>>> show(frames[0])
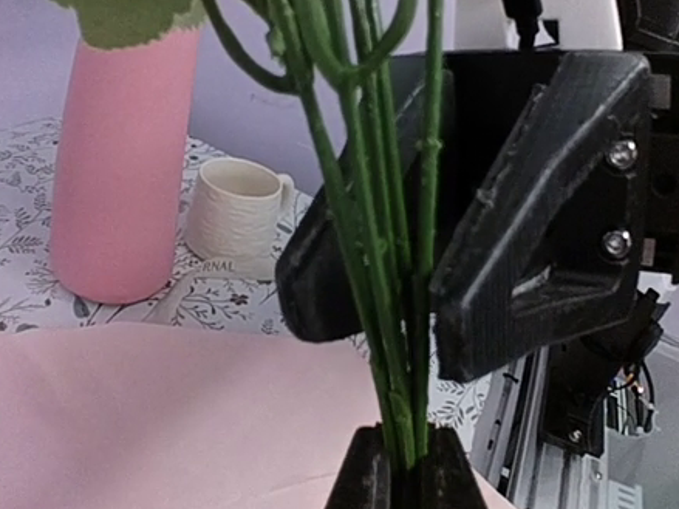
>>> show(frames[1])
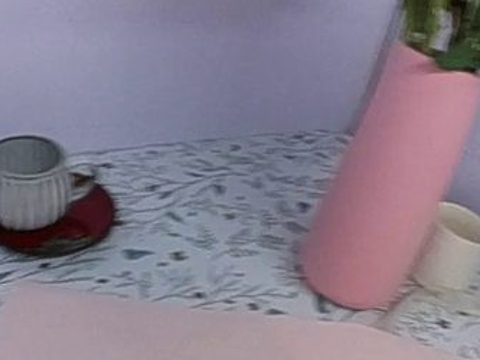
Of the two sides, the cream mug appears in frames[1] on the left.
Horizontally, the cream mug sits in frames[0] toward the left.
